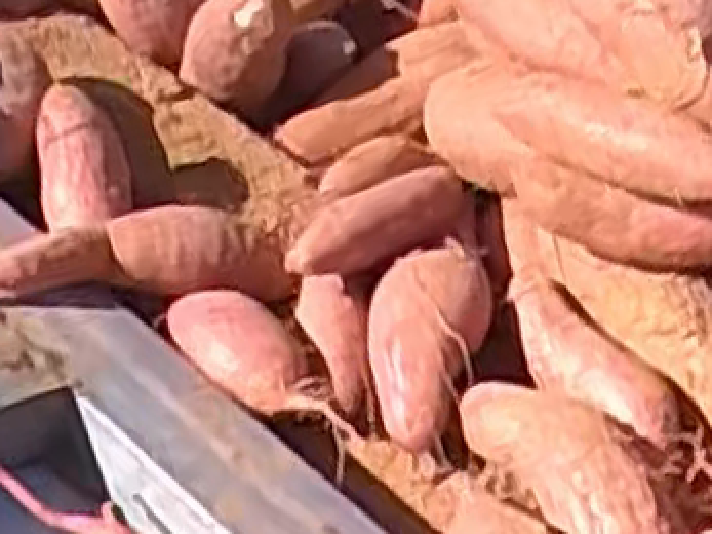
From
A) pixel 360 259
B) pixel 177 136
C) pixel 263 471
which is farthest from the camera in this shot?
pixel 177 136

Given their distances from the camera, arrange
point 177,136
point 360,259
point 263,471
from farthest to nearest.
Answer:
point 177,136 → point 360,259 → point 263,471

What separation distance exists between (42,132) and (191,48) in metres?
0.134

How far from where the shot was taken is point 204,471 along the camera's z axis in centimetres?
58.3

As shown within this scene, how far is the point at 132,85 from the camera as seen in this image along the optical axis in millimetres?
822

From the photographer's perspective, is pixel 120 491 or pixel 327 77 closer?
pixel 120 491

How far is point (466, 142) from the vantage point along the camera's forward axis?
0.734m

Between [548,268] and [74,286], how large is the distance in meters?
0.208

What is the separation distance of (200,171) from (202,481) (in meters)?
0.250

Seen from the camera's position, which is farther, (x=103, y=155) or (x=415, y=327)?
(x=103, y=155)

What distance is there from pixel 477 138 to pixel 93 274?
197mm

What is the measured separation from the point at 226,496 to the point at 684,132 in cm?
23.8

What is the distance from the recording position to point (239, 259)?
2.218ft

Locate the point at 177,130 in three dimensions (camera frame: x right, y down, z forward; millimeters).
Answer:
(-94, -73, 806)

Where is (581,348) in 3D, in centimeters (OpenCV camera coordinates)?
(9.8, 3.5, 64.9)

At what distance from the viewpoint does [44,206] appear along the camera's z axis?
69.9cm

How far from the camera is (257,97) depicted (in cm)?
83.6

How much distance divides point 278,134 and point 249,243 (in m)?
0.163

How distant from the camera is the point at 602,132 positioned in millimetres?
621

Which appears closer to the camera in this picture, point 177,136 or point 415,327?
point 415,327

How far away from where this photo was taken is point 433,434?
0.628m

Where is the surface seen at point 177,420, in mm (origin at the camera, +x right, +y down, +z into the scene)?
(-69, 59, 594)

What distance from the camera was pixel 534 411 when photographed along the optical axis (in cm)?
61.7
